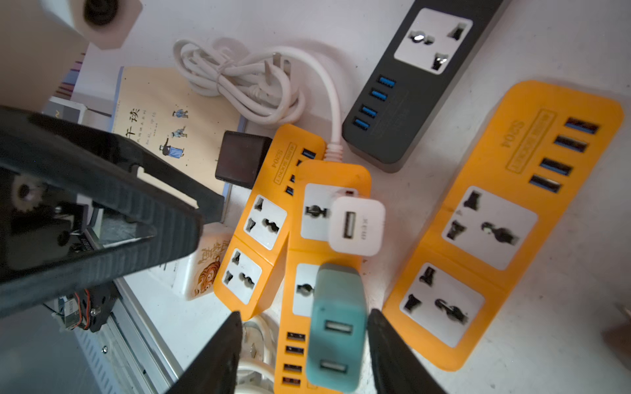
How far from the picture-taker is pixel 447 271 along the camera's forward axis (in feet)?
0.436

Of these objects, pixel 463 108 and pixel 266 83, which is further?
pixel 266 83

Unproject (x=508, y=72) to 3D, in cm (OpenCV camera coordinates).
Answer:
(14.2, -8.1, 15.4)

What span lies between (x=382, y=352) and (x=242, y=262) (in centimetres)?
14.2

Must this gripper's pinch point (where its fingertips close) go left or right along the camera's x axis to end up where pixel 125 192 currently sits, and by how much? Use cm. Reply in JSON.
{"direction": "left", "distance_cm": 6.5}

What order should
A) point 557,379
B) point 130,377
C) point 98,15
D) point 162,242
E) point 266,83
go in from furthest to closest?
point 130,377 → point 266,83 → point 557,379 → point 98,15 → point 162,242

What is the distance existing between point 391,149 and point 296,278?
4.06 inches

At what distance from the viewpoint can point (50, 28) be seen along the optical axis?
102 mm

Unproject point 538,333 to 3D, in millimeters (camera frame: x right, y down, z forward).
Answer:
(144, 79, 137)

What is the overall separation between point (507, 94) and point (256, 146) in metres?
0.180

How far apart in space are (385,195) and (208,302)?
0.705ft

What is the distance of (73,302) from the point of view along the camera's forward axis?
1.056 feet

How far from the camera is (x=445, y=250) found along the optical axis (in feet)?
0.441

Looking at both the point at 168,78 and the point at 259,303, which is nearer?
the point at 259,303

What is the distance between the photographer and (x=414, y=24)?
0.152 meters

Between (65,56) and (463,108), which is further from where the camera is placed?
(463,108)

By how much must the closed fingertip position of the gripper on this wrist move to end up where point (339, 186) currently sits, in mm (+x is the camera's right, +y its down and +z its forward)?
(21, -57, 49)

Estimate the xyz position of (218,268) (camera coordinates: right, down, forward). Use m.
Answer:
(-0.082, 0.062, 0.207)

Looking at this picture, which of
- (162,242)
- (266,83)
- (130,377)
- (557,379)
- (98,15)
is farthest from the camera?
(130,377)

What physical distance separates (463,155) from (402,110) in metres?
0.056

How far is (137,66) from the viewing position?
335 mm

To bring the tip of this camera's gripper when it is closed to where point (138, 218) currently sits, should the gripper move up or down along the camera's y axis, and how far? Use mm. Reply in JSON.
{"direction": "up", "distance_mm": 43}

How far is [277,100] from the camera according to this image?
0.205 metres

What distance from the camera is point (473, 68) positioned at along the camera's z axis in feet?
0.533

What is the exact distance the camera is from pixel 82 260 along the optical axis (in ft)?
0.250

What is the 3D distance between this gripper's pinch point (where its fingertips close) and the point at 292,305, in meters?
0.051

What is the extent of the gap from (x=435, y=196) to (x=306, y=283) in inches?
4.41
